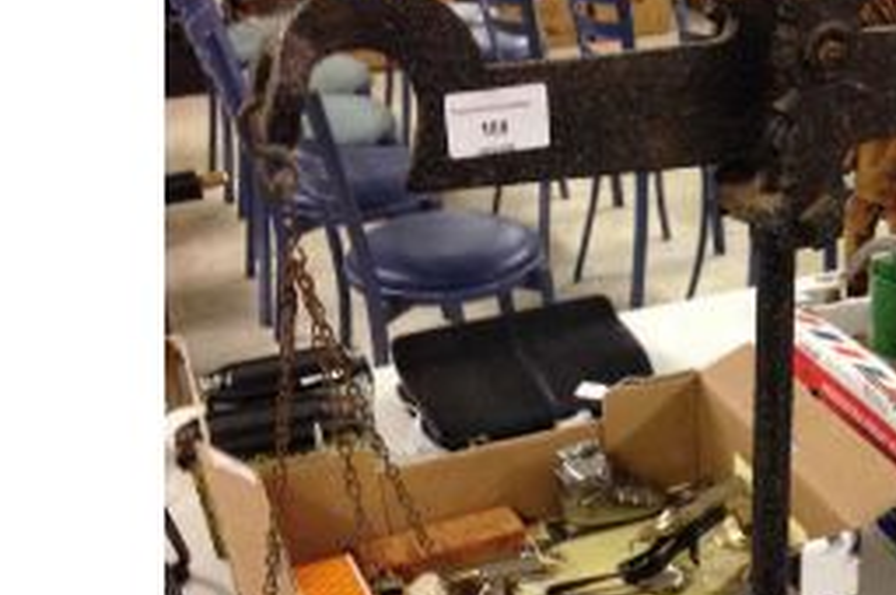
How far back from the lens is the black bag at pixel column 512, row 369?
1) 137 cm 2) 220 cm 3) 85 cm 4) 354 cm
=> 1) 137 cm
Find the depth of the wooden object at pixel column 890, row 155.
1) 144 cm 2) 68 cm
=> 1) 144 cm
